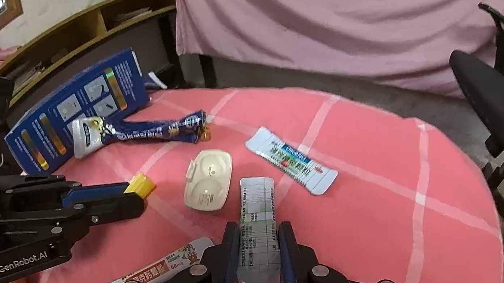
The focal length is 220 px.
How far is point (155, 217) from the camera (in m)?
0.14
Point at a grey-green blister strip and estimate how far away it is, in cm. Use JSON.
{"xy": [258, 233], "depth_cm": 12.1}
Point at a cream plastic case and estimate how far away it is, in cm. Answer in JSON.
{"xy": [209, 183], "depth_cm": 14.8}
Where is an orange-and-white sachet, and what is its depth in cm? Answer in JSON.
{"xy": [156, 273], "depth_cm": 10.7}
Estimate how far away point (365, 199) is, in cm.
14.0
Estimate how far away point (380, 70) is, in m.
0.69
